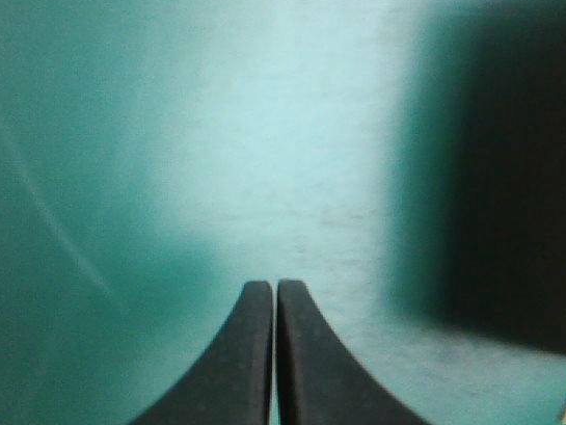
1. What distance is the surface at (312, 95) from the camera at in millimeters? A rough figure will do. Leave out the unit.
195
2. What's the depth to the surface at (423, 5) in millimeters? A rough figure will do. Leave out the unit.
204
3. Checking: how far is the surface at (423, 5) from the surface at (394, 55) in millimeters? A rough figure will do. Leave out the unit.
24
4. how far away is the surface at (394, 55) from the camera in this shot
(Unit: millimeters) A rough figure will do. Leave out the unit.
202
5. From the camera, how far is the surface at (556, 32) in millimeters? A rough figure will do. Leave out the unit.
221
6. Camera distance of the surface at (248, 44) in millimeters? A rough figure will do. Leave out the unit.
188
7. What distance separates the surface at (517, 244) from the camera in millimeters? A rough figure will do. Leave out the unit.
220
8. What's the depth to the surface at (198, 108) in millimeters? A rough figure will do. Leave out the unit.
185
